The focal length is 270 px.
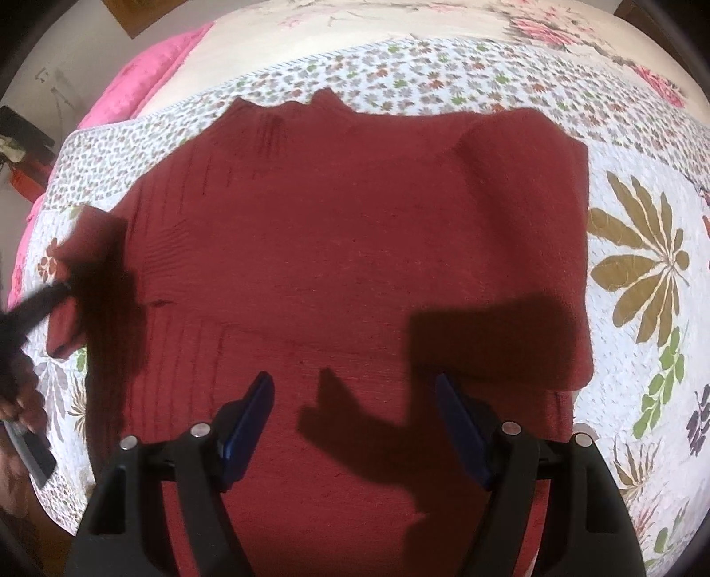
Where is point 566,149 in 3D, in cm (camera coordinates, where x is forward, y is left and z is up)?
(9.7, -11.4, 8.4)

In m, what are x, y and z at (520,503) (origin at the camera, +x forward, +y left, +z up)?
(0.043, -0.039, -0.048)

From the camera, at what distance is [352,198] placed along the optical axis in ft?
0.593

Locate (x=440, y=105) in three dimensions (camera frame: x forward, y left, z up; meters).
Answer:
(0.181, -0.072, 0.169)

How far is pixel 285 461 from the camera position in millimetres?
153

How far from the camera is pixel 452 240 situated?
0.527 feet

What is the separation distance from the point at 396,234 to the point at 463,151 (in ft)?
0.260

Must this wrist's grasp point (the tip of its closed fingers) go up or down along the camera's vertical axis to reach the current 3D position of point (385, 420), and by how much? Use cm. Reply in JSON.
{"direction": "down", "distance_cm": 3.2}

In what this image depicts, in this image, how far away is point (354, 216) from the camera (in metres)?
0.178

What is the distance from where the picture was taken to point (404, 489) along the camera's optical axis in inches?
5.43

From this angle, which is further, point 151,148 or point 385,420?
point 151,148

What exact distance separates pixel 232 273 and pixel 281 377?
0.275 ft

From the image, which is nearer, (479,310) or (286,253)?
(479,310)

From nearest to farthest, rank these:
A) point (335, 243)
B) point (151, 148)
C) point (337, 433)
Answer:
1. point (337, 433)
2. point (335, 243)
3. point (151, 148)

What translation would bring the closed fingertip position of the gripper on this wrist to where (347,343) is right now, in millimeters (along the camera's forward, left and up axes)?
(33, 6, 12)

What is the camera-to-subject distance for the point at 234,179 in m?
0.204

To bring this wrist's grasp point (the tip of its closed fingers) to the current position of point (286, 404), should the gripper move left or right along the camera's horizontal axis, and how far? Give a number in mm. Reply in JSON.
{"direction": "left", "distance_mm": 45}

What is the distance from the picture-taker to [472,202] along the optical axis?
0.160 metres

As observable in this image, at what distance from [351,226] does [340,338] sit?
0.241 ft

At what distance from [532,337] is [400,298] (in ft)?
0.270

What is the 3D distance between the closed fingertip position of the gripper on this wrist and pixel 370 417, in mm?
39

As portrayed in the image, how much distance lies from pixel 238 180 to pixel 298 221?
0.079 meters

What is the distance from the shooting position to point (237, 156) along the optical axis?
20.8 cm

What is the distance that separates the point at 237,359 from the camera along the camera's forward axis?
17.3 cm

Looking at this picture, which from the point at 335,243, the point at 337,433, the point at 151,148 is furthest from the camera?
the point at 151,148

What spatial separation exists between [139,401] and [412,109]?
14.04 inches

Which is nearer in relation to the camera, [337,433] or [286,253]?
[337,433]
